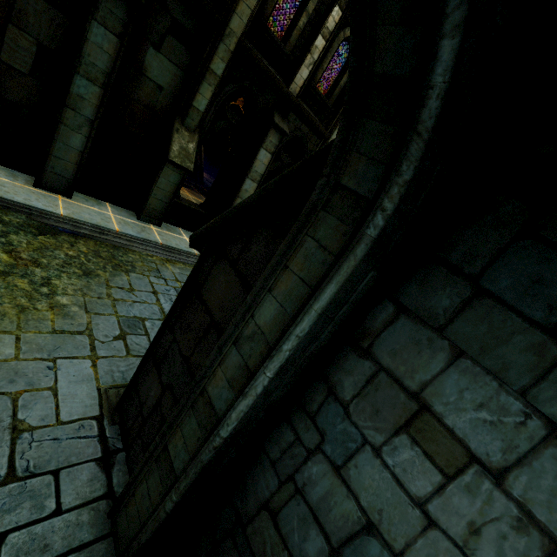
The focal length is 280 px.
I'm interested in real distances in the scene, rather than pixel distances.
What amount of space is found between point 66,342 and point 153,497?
8.86 feet

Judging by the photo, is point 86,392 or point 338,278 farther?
point 86,392

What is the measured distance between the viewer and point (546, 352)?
3.93ft

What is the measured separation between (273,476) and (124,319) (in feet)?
13.1

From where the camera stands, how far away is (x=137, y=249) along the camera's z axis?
7.21 metres

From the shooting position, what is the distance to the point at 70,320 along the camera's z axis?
4.22 meters

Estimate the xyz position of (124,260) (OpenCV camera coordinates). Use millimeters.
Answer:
(-3575, -413, 6445)

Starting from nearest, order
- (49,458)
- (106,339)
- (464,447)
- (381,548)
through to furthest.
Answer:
(464,447) → (381,548) → (49,458) → (106,339)

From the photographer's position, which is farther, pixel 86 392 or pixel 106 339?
pixel 106 339

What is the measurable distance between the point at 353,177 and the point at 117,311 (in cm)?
489

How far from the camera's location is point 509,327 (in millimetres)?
1296

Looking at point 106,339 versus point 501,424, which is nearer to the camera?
point 501,424

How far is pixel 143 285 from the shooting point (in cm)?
604

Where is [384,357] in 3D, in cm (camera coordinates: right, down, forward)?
(62, 46, 162)

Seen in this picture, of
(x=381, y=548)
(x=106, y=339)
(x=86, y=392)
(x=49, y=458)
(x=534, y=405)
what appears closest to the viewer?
(x=534, y=405)

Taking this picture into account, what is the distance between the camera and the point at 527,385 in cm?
122

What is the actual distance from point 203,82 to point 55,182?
4.46m

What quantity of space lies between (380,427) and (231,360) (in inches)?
39.7

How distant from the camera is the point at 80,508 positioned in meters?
2.55

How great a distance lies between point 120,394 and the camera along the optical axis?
354 cm

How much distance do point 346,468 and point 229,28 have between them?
367 inches

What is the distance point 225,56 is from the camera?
24.0 feet

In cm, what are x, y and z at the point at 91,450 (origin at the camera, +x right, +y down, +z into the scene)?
(-200, 185, 299)
